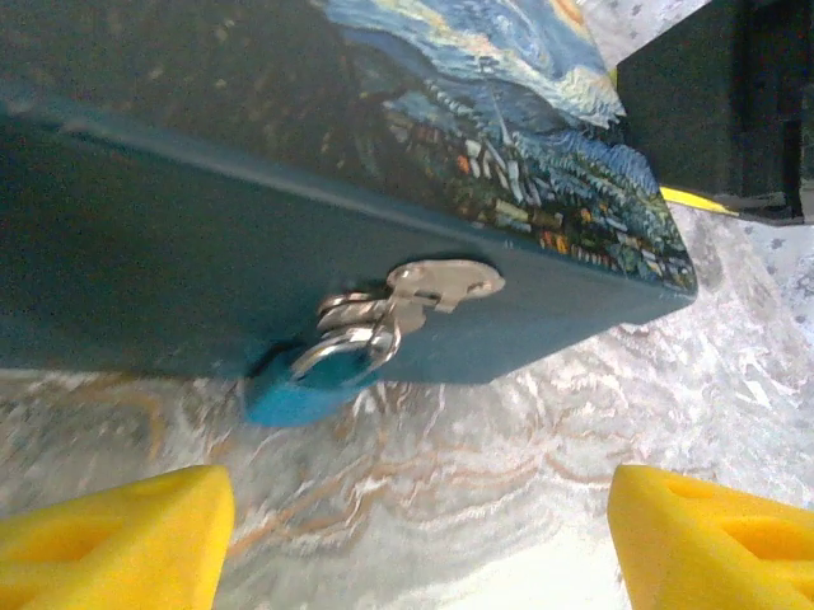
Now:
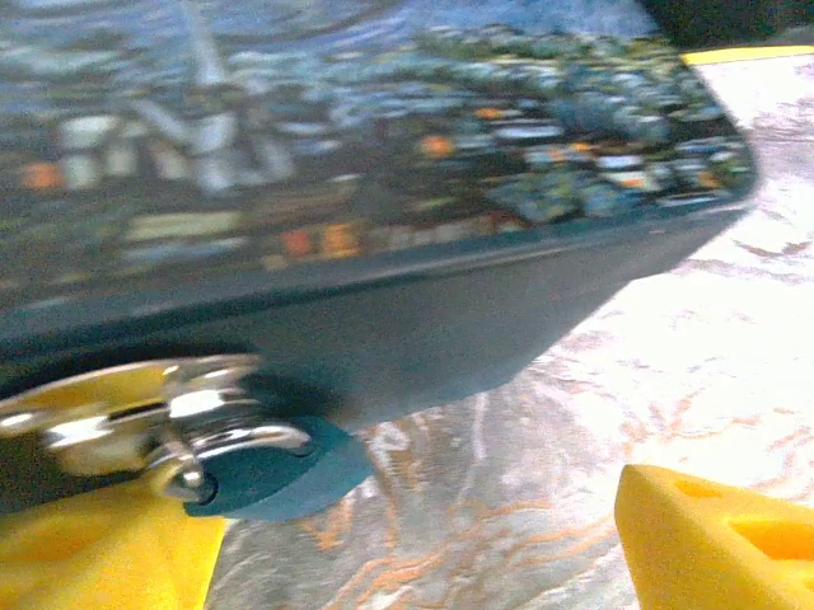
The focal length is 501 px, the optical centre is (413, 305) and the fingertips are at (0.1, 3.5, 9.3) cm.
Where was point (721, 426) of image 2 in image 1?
[584, 433]
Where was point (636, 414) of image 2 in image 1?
[538, 411]
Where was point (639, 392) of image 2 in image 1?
[541, 396]
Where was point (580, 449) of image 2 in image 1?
[502, 421]
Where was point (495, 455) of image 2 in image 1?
[451, 408]
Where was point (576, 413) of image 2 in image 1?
[503, 398]
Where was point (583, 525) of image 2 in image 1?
[497, 471]
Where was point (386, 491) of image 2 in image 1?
[380, 410]
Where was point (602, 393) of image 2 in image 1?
[520, 390]
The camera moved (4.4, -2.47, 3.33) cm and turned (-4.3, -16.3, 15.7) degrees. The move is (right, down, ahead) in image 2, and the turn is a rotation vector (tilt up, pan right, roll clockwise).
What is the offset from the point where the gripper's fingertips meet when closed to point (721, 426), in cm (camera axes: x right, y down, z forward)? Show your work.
In image 1: (584, 433)
Lens distortion: small
Without the rotation = (584, 433) rotated by (4.3, 16.3, -15.7) degrees = (790, 332)
Disparity in y = 332 - 426 = -94 px
Pixels from centre = 332 - 305 = 27 px
Depth = (focal length × move down - pixels from centre × move ahead) / disparity = (501 × (-2.47) - 27 × 3.33) / (-94) = (-1237.47 - 89.91) / (-94) = -1327.38 / (-94) = 14.1 cm
Right of the camera = (x - centre x) × depth / focal length = (721 - 413) × 14.1 / 501 = 8.7 cm
Down from the camera = (y - centre y) × depth / focal length = (426 - 305) × 14.1 / 501 = 3.4 cm
Offset = (right, down, depth) - fingertips = (8.7, 3.4, 14.1) - (0.1, 3.5, 9.3) = (8.6, -0.1, 4.8) cm
Would the fingertips close on that exact spot? no
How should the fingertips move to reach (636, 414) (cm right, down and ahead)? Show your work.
In image 1: (538, 411)
Lens distortion: small
Without the rotation = (538, 411) rotated by (4.3, 16.3, -15.7) degrees = (725, 321)
Disparity in y = 321 - 414 = -93 px
Pixels from centre = 321 - 305 = 16 px
Depth = (focal length × move down - pixels from centre × move ahead) / disparity = (501 × (-2.47) - 16 × 3.33) / (-93) = (-1237.47 - 53.28) / (-93) = -1290.75 / (-93) = 13.9 cm
Right of the camera = (x - centre x) × depth / focal length = (636 - 413) × 13.9 / 501 = 6.2 cm
Down from the camera = (y - centre y) × depth / focal length = (414 - 305) × 13.9 / 501 = 3.0 cm
Offset = (right, down, depth) - fingertips = (6.2, 3.0, 13.9) - (0.1, 3.5, 9.3) = (6.1, -0.5, 4.6) cm
Would the fingertips close on that exact spot? no
